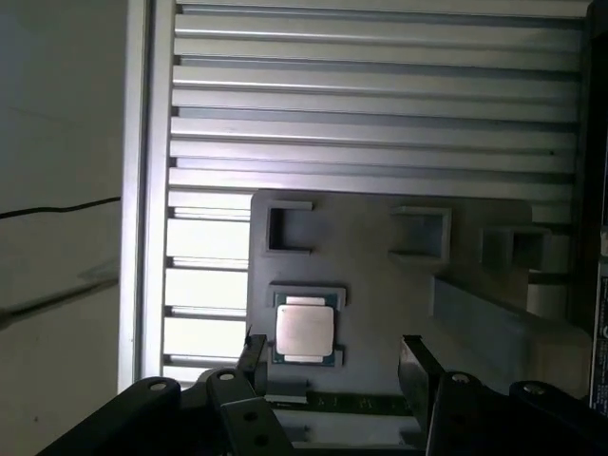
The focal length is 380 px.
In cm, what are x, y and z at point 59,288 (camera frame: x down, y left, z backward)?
(17.0, 74.7, -113.2)

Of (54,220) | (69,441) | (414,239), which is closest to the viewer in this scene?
(69,441)

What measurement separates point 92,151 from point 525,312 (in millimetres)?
1233

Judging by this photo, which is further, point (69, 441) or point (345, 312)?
point (345, 312)

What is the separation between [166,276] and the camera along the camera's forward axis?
11.76 inches

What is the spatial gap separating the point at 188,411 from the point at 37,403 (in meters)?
1.41

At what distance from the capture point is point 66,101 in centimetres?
111.5

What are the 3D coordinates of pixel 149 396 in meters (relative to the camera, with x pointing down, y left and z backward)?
(0.042, 0.040, -0.095)

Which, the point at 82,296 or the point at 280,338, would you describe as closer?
the point at 280,338

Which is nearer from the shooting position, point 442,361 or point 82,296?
point 442,361

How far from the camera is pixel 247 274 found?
297 mm

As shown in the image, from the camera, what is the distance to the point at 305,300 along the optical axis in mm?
277

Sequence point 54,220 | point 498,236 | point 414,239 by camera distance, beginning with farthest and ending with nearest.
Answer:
1. point 54,220
2. point 414,239
3. point 498,236

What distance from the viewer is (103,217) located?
112.3cm

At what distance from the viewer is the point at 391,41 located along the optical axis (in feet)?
0.95

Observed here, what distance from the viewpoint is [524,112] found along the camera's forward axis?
0.950ft

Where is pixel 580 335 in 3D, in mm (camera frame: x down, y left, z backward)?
(42, -112, -150)

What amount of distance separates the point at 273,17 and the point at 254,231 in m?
0.17

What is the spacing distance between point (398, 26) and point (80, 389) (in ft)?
4.32

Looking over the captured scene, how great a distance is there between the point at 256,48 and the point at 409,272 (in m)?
0.21

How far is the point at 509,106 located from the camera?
0.950 ft

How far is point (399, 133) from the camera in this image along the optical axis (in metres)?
0.29

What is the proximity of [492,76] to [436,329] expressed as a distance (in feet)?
0.66
